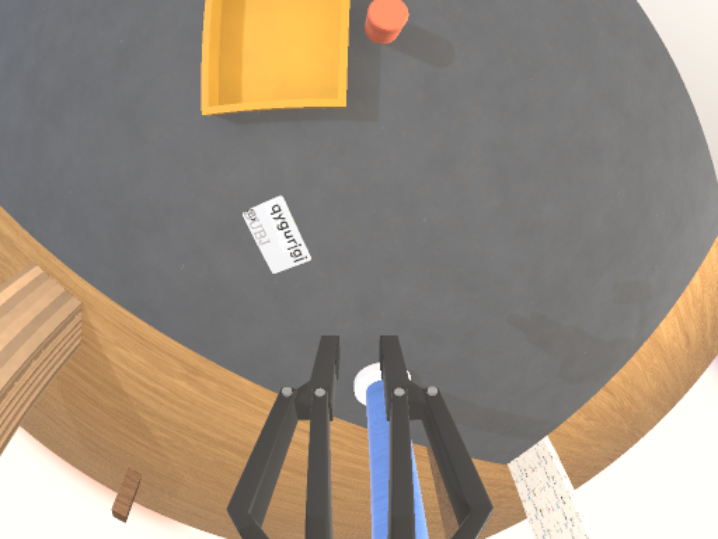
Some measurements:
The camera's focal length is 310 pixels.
how much farther the card near x=276, y=235 is than the cylinder near x=384, y=20 (centimeters)	14.3
the spot at x=227, y=458 depth estimate (centimeters)	161.0
the spot at x=543, y=117 z-depth (centimeters)	30.0
farther one between the spot at x=563, y=270 and the tray near x=274, y=55	spot at x=563, y=270
distance the cylinder near x=384, y=20 to the spot at x=455, y=215 (centimeters)	22.9
lens-to-spot at x=473, y=411 distance (centimeters)	52.6
